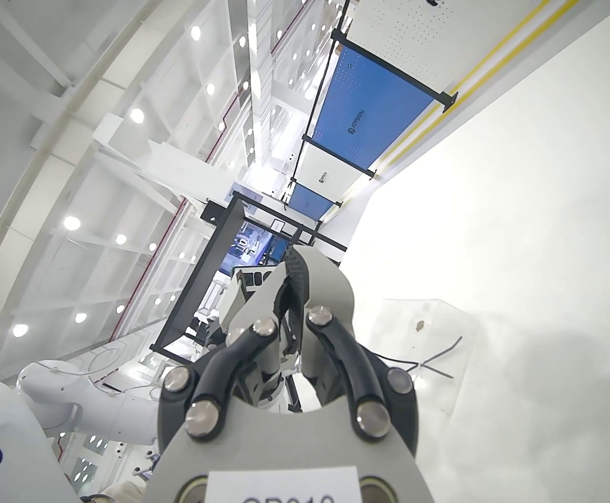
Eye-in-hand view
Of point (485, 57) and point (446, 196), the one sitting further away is point (485, 57).
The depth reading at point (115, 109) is 2.45 metres.
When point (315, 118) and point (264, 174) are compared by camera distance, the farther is point (264, 174).
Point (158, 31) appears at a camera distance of 2.56 metres.
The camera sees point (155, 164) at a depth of 3.33 metres.
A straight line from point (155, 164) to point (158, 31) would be 1.65 metres long.
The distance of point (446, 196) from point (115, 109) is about 3.45 metres.
